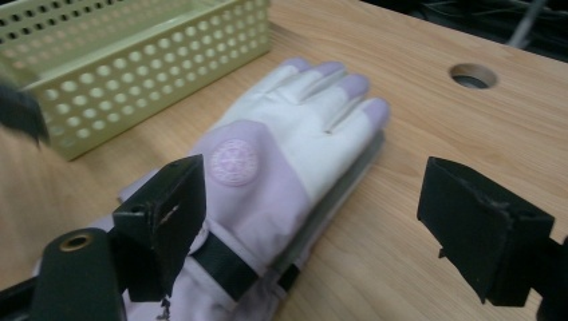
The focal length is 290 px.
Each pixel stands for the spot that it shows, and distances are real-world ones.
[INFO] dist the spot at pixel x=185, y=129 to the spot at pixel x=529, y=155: 320 mm.
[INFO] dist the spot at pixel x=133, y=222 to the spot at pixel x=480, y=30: 1901 mm.
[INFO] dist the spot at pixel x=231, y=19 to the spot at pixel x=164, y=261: 302 mm.
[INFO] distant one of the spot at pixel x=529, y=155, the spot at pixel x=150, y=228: The spot at pixel x=529, y=155.
